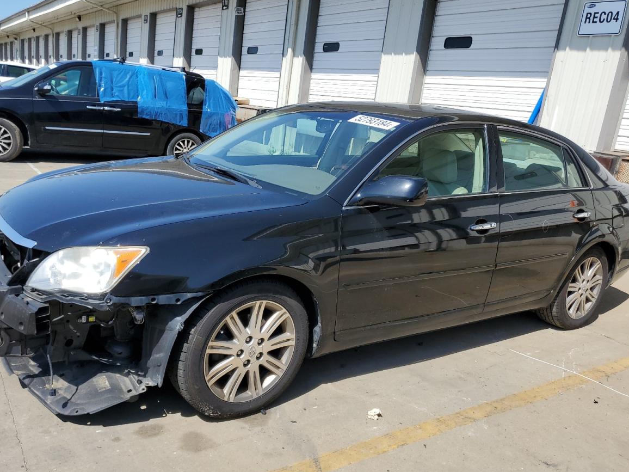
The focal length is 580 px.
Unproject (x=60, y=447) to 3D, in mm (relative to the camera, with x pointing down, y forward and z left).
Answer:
(950, 2571, 1142)

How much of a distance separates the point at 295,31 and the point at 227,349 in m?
11.8

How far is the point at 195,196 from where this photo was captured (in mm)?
3025

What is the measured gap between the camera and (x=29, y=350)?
2.60 m

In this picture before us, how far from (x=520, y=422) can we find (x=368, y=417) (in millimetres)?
889

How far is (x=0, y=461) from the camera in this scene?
243 cm

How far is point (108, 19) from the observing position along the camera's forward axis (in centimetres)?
2538

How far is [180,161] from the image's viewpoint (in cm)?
402

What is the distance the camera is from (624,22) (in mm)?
7526

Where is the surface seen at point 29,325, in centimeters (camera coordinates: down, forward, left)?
(38, 241, 120)

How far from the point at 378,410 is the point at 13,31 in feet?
158

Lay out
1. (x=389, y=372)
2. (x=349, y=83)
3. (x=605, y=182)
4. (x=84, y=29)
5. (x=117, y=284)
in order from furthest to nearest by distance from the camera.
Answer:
1. (x=84, y=29)
2. (x=349, y=83)
3. (x=605, y=182)
4. (x=389, y=372)
5. (x=117, y=284)

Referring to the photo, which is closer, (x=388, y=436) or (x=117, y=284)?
(x=117, y=284)

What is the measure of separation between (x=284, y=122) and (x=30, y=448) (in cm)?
261

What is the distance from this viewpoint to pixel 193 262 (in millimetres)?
2605

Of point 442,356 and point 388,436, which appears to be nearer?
point 388,436

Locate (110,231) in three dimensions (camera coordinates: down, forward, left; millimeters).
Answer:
(-22, 2596, 921)

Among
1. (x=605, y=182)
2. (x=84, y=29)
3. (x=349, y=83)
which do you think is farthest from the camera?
(x=84, y=29)

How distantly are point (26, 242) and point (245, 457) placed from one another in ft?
4.68

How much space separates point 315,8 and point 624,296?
9.59 m

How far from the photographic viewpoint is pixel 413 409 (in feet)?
10.8

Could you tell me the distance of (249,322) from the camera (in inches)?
112
